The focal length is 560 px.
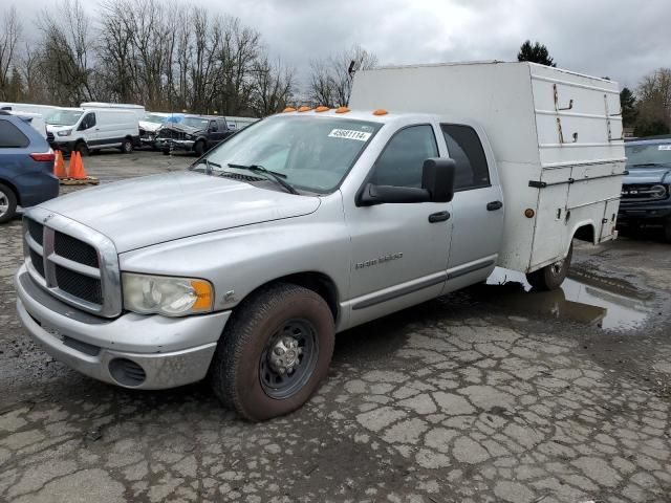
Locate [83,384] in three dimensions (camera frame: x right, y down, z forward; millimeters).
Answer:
(-1621, 853, 3623)

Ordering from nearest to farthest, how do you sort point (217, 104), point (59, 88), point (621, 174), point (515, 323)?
point (515, 323) < point (621, 174) < point (59, 88) < point (217, 104)

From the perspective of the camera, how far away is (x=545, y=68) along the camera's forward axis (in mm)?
5117

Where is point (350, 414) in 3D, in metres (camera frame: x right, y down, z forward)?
(0.09, 0.98, 3.39)

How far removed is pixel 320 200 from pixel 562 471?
2.02 m

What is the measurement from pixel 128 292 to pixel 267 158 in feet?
5.51

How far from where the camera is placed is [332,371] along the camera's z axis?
13.1ft

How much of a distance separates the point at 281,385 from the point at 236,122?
1238 inches

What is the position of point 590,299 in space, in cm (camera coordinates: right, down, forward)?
(282, 53, 621)

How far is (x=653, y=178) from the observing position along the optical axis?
9.32 m

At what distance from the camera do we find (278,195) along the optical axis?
3.49m

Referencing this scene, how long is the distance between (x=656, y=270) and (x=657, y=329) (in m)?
2.76

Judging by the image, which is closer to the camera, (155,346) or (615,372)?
(155,346)

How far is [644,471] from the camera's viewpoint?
2.99 m

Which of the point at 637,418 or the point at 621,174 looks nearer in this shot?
the point at 637,418

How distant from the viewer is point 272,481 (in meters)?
2.74

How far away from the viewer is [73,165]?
13.6 meters

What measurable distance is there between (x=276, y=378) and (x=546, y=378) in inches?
78.6

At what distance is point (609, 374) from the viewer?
4.18 m

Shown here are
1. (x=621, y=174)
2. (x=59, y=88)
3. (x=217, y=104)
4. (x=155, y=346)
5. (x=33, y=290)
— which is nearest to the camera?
(x=155, y=346)

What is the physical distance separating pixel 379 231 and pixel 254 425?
1.46 metres

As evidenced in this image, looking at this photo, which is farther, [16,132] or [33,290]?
[16,132]

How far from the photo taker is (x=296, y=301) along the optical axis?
319 cm
